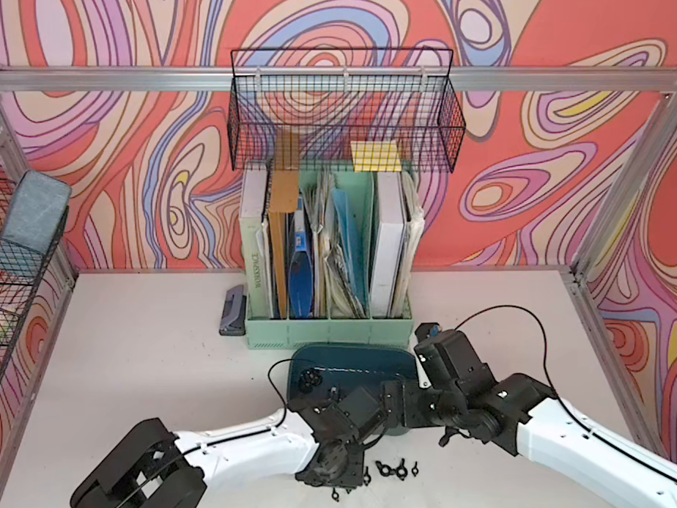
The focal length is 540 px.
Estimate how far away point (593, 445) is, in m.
0.52
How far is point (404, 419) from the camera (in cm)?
74.8
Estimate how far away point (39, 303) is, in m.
1.15
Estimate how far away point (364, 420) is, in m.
0.72
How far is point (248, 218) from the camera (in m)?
0.93
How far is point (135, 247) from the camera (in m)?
1.22
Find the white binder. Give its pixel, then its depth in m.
(388, 218), 0.938 m
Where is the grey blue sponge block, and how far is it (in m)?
(37, 211), 0.822 m
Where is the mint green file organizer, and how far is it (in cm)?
(334, 273), 96.5 cm
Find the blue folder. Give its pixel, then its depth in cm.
(301, 279), 102.3 cm
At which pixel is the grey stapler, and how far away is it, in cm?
(233, 322), 108.4 cm
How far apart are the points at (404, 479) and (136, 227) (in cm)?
76.2
